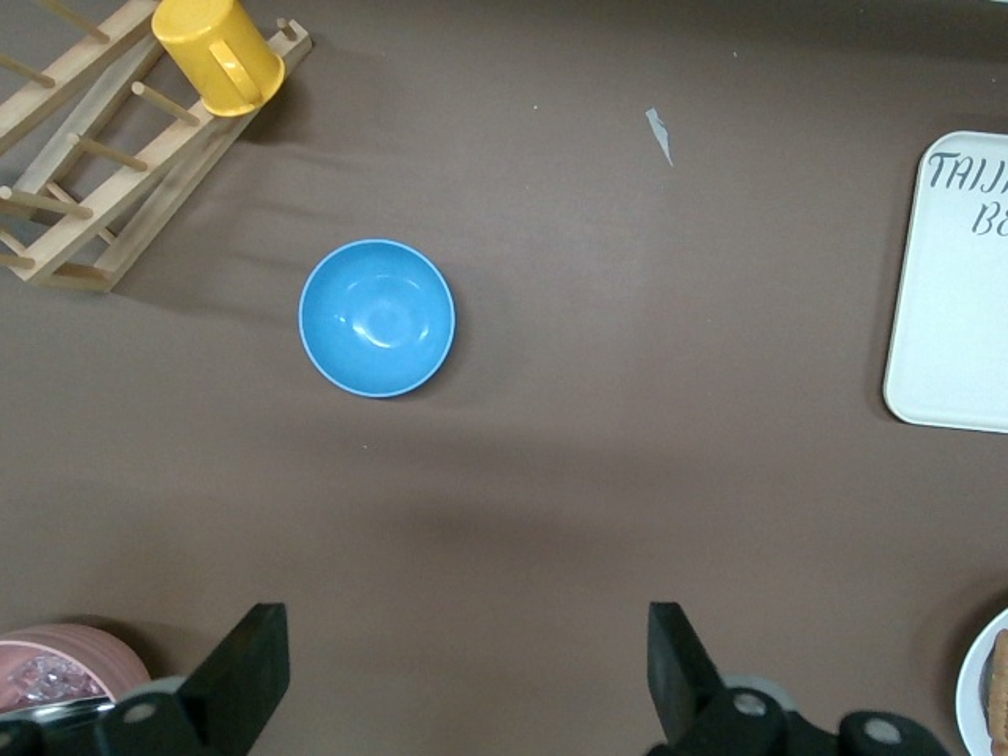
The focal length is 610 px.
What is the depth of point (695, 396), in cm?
57.3
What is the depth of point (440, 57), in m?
0.551
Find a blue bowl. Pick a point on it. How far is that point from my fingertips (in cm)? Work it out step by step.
Where the fingertips would meet: at (470, 615), depth ~ 16.4 cm
Blue bowl: at (375, 300), depth ~ 55.6 cm
Forward = object depth - fingertip depth = 55.6 - 16.4 = 39.2 cm
Right of the fingertips ~ -11.1 cm
Down from the fingertips ~ -14.0 cm
Straight-line distance = sqrt(forward**2 + right**2 + down**2) = sqrt(39.2**2 + (-11.1)**2 + (-14.0)**2) = 43.1 cm
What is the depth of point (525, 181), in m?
0.559
